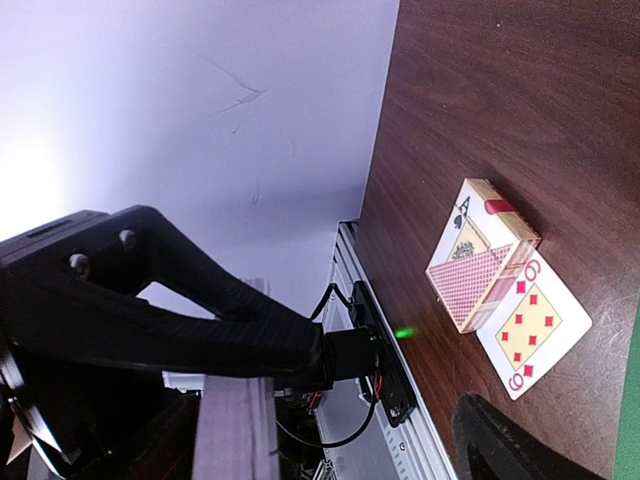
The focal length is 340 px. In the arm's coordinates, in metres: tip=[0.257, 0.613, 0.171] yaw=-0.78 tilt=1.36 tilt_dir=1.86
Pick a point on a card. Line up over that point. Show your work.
Card: at (536, 324)
Spot straight below the gripper: (330, 419)
Gap right in the picture ≈ -0.053 m (measured parallel to the ground, though from here the point appears right of the landing spot)
Gap up in the picture ≈ 0.005 m
Picture right, in the arm's axes = (cos(yaw), sin(yaw)) = (cos(-0.78), sin(-0.78)) = (0.711, -0.703)
Picture up, in the arm's axes = (-sin(yaw), cos(yaw)) = (0.703, 0.711)
Move = gap right × picture right + gap up × picture up = -0.053 × (0.711, -0.703) + 0.005 × (0.703, 0.711) = (-0.034, 0.041) m
New position = tip + move = (0.257, 0.613) + (-0.034, 0.041) = (0.223, 0.654) m
Length of the move = √((-0.034)² + 0.041²) = 0.053 m
Lined up before the move (within 0.02 m)? 0.053 ≥ 0.02, so no
